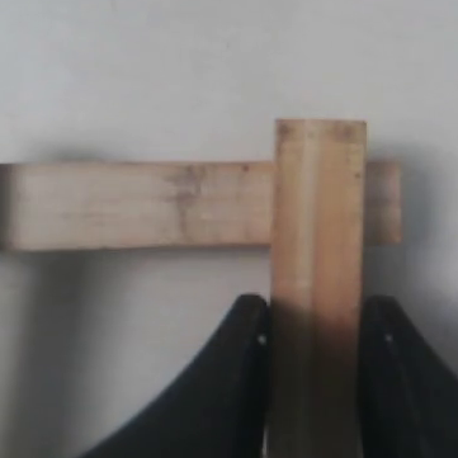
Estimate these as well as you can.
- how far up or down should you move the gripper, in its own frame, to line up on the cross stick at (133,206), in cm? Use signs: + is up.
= 3
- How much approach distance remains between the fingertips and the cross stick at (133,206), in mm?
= 7
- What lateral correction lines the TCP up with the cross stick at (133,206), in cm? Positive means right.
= -3
